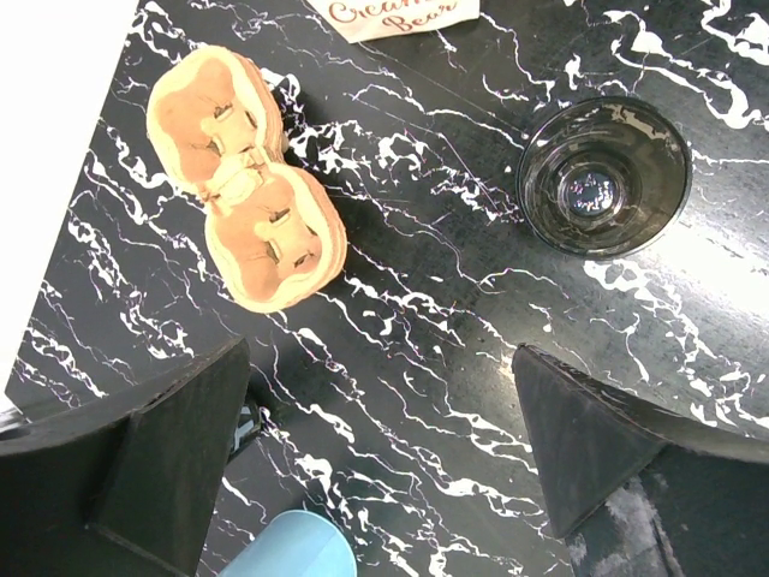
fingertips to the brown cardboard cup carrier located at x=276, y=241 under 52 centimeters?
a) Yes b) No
a) Yes
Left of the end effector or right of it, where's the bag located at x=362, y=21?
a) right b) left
b) left
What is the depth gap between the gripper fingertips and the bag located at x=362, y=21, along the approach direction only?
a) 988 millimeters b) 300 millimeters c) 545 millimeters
b) 300 millimeters
